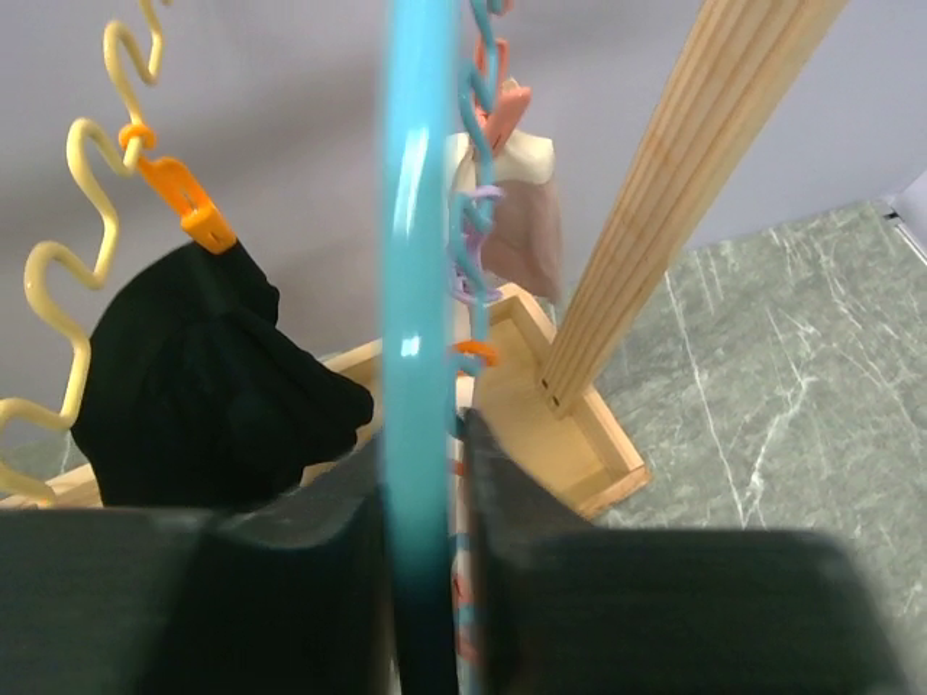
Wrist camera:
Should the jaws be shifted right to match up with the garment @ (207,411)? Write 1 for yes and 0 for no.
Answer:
0
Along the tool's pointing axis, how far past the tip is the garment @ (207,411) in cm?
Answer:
Approximately 7.2 centimetres
